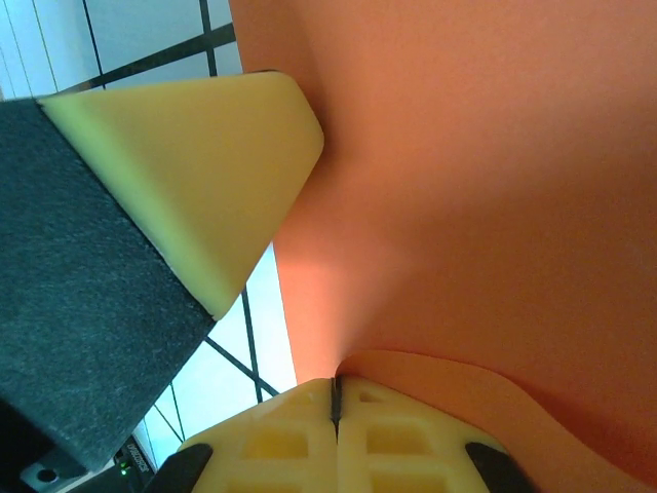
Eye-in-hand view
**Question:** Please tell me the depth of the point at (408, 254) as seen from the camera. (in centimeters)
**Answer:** 7.0

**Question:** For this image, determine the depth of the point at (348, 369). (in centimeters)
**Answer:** 9.0

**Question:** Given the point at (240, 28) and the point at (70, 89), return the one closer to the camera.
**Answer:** point at (240, 28)

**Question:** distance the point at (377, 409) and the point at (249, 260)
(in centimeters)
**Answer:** 3.7

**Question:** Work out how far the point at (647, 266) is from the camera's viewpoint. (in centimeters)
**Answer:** 4.5

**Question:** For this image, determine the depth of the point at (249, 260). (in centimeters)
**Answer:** 6.1

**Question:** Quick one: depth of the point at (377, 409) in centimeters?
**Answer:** 7.4

